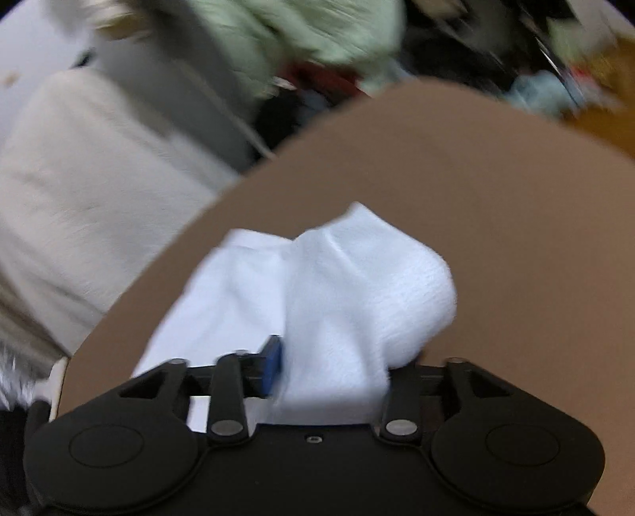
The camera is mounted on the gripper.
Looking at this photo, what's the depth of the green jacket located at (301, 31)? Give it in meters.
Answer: Relative to the camera, the green jacket located at (301, 31) sits at a depth of 0.577 meters.
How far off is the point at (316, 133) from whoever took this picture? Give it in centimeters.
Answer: The distance between the lens and the point at (316, 133) is 43.2 centimeters.
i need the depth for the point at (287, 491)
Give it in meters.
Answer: The point at (287, 491) has a depth from the camera of 0.039 meters.
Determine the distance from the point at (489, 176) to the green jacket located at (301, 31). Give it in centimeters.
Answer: The point at (489, 176) and the green jacket located at (301, 31) are 69.4 centimeters apart.
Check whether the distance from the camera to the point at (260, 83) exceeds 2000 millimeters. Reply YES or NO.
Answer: NO
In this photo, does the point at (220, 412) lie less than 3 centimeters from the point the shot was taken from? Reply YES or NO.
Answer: NO
